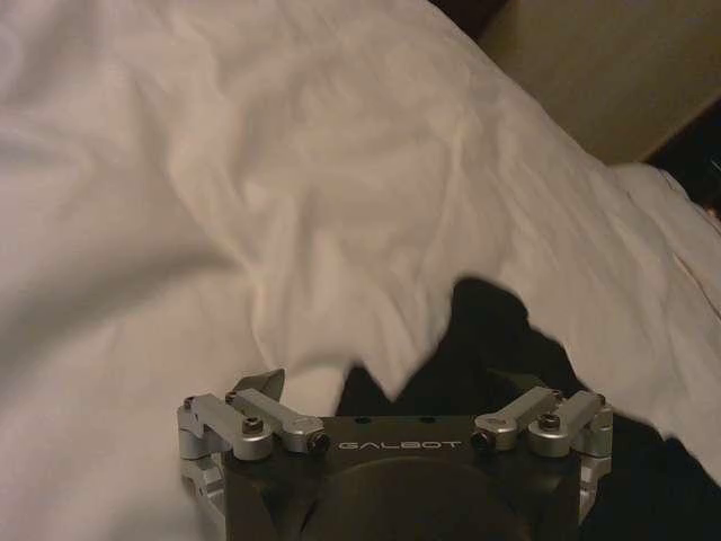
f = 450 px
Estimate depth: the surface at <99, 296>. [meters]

0.174 metres or so.

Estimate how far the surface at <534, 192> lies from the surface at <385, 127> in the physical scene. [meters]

Close to 0.287 metres.

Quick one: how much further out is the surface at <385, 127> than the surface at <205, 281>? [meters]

That's about 0.250 metres.

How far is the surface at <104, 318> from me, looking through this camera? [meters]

I'd estimate 0.172 metres.

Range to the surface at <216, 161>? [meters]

0.271 metres from the camera.

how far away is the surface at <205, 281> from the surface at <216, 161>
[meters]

Somewhere around 0.095 metres.

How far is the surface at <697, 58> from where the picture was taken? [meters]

2.762 metres from the camera.

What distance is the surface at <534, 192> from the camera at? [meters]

Approximately 0.638 metres.

